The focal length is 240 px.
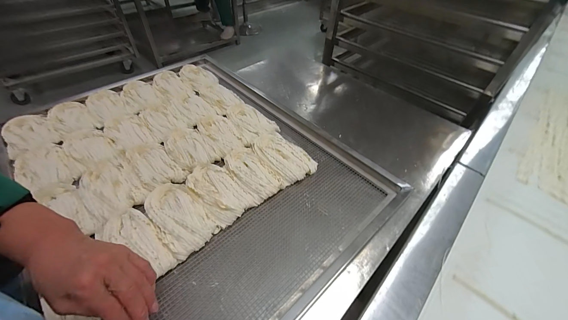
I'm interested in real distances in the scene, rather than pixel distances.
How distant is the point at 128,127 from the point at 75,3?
2289 millimetres

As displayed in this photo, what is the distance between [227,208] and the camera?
0.443 m

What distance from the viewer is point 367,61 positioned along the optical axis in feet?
4.000

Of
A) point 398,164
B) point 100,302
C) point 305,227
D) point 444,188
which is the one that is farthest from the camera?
point 398,164

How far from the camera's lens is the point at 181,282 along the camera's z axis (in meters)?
0.381

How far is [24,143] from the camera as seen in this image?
1.773 feet

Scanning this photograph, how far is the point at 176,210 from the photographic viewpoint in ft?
1.457

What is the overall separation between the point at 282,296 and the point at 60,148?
1.892 feet

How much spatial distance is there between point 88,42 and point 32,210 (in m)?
2.450

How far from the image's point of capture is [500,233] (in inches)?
17.04

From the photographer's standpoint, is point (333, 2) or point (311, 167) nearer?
point (311, 167)

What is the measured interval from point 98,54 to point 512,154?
2.743 metres

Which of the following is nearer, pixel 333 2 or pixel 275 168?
pixel 275 168

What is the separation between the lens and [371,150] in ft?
2.006

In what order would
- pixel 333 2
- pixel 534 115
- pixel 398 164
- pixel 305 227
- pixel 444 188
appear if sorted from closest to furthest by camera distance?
pixel 305 227 → pixel 444 188 → pixel 398 164 → pixel 534 115 → pixel 333 2

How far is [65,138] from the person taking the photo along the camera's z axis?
0.576m

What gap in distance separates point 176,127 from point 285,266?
0.422m

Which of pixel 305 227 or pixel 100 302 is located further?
pixel 305 227

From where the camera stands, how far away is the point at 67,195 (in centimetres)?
46.9

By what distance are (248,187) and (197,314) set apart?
221mm

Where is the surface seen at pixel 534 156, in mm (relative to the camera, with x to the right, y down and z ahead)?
(579, -8, 564)

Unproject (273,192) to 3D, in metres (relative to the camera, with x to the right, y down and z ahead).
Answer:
(-0.021, 0.064, 0.483)

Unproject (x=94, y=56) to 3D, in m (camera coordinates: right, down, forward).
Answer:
(-1.594, -0.868, 2.049)
